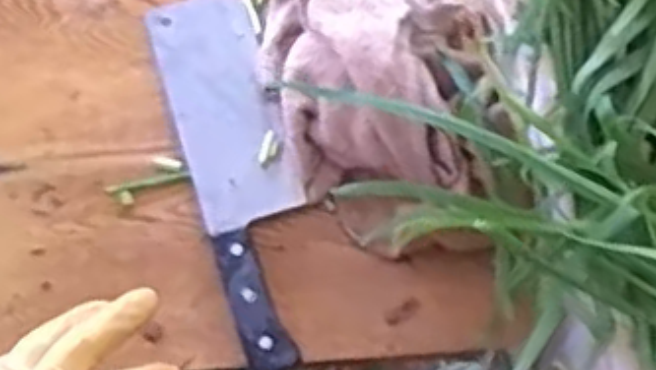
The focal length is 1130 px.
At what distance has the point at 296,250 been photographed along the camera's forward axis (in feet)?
2.37

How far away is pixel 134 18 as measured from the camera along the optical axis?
764 millimetres

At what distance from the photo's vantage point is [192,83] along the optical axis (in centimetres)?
75.1

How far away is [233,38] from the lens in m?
0.77

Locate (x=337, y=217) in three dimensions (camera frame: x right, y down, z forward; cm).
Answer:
(0.6, 2.1, 73.1)

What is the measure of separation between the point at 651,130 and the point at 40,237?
0.37m

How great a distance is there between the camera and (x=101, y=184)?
0.72m

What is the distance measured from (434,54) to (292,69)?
0.09 metres

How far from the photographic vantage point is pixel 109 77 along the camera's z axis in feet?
2.45

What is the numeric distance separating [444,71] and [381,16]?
0.05 meters

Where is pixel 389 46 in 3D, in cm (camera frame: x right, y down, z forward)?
(3.7, -8.5, 69.4)

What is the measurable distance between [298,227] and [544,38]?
0.19m

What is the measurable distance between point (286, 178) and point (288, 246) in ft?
0.15

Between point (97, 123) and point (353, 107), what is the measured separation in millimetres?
175

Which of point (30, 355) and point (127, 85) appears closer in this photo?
point (30, 355)

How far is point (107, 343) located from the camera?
0.55 metres

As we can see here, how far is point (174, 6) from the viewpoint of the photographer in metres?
0.78

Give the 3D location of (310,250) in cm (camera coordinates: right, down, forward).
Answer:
(-1.2, 4.2, 72.2)

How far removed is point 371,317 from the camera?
712mm
